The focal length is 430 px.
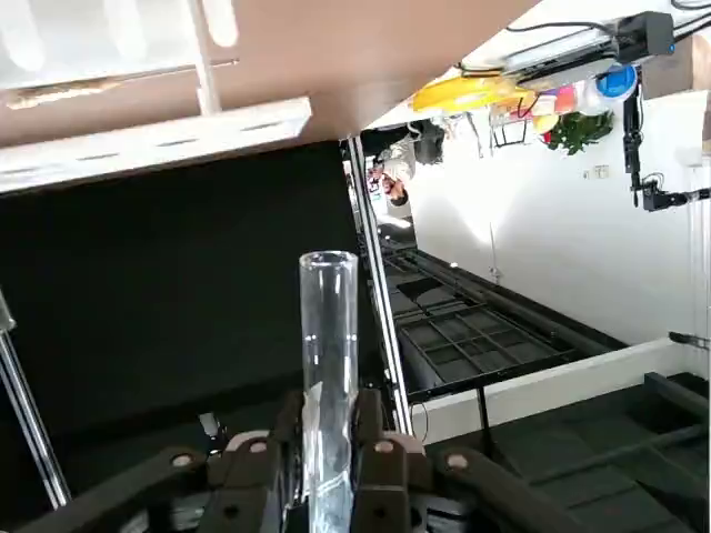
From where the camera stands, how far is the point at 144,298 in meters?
1.339

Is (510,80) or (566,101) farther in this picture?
(566,101)

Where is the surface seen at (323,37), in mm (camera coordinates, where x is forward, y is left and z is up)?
(371, 29, 204)

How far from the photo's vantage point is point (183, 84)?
1.405 ft

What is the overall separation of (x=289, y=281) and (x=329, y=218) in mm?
245

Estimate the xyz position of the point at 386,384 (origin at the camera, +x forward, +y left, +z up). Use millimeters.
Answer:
(1500, -99, -390)

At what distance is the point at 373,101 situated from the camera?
2.514ft

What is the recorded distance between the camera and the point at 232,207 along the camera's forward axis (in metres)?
1.345

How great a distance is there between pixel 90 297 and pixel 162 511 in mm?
1438

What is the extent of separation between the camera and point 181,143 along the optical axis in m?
0.158

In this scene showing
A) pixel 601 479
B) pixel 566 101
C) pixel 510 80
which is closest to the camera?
pixel 510 80

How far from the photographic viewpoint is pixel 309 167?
1.369 meters

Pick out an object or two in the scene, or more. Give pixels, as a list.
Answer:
- clear glass test tube (329, 366)

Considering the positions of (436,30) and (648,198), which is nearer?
(436,30)

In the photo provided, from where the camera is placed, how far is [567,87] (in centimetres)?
90.7

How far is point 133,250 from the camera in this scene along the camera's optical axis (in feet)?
4.300

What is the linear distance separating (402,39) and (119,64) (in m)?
0.326

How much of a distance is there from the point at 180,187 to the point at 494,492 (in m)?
1.377
